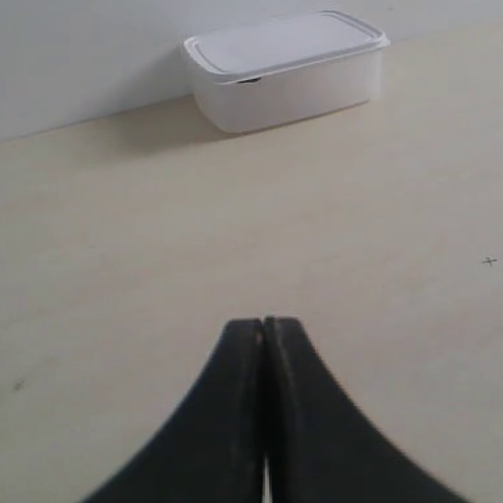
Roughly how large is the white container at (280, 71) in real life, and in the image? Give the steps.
Real size ~ 18.1 cm
Edges: (193, 89), (380, 51)
Size in pixels = sqrt((380 - 193)**2 + (89 - 51)**2) = 191 px
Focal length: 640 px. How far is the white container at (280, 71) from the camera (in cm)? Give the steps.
Depth = focal length * real size / size in pixels = 640 * 18.1 / 191 = 60.6 cm
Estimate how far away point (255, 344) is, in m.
0.10
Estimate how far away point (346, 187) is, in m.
0.51
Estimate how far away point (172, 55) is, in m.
0.67
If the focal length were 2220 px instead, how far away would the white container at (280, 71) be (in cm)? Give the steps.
Depth = focal length * real size / size in pixels = 2220 * 18.1 / 191 = 210.4 cm
